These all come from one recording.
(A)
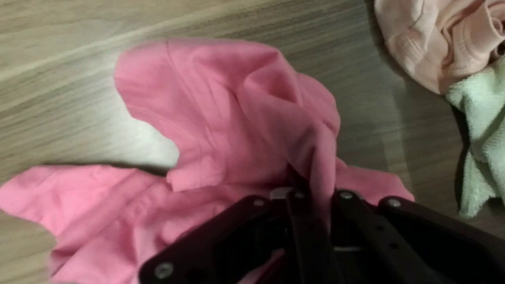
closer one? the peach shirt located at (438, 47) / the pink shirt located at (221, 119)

The pink shirt.

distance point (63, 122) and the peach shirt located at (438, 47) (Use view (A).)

Around 27.6 cm.

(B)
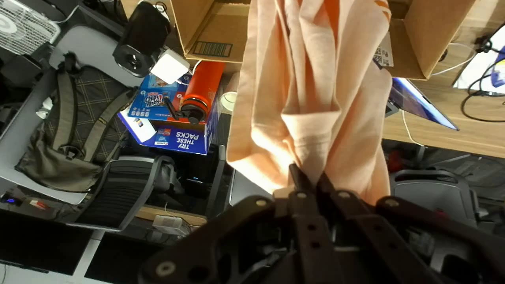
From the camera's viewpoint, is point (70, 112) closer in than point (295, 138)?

No.

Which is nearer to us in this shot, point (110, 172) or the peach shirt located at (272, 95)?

The peach shirt located at (272, 95).

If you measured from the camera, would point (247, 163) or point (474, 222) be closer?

Point (247, 163).

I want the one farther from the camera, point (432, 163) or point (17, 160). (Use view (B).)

Point (432, 163).

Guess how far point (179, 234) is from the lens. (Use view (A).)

Around 17.3 cm.

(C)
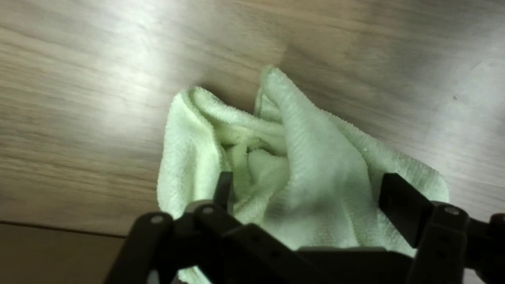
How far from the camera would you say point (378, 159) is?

Around 16.4 cm.

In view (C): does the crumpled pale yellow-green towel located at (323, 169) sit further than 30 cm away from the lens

No.

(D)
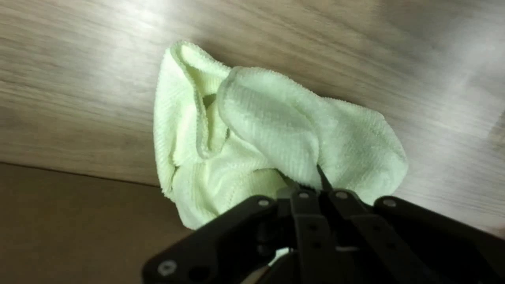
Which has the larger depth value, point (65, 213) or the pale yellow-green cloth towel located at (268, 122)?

Point (65, 213).

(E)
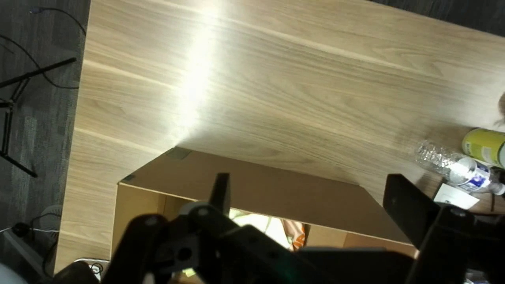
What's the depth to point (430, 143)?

Around 64.3 cm.

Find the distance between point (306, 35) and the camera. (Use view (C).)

Around 19.9 cm.

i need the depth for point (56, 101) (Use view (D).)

Around 24.6 cm.

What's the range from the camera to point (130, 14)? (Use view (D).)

Around 22.1 cm.

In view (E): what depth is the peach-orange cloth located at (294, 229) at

Around 66.2 cm.

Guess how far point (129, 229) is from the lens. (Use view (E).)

Around 10.3 cm.

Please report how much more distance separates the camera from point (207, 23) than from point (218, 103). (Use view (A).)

Around 3.9 cm.

